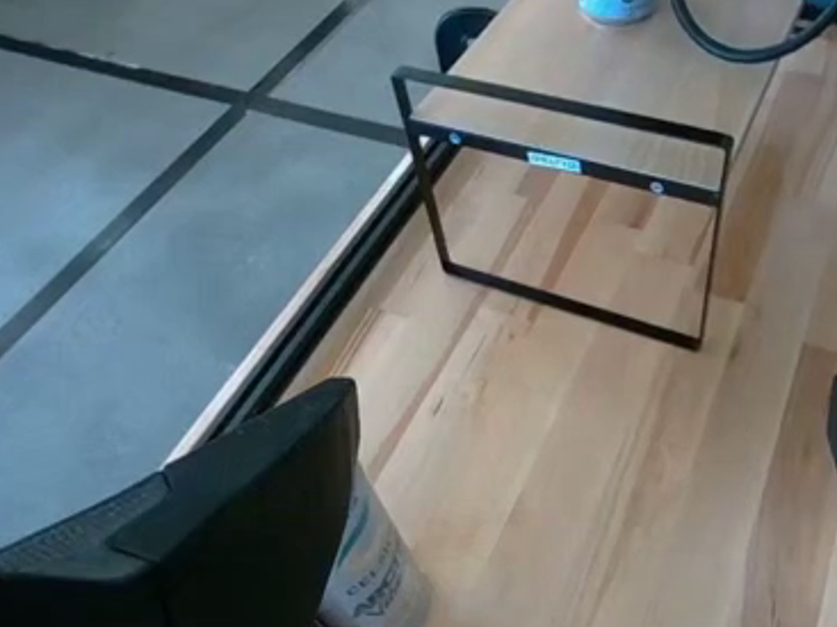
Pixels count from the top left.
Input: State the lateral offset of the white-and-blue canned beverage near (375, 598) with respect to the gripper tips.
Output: 0.084 metres left
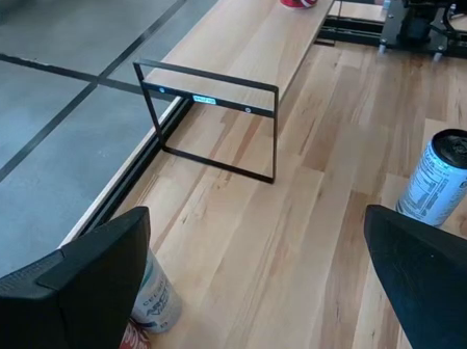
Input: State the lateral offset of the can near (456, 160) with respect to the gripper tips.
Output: 0.212 metres right
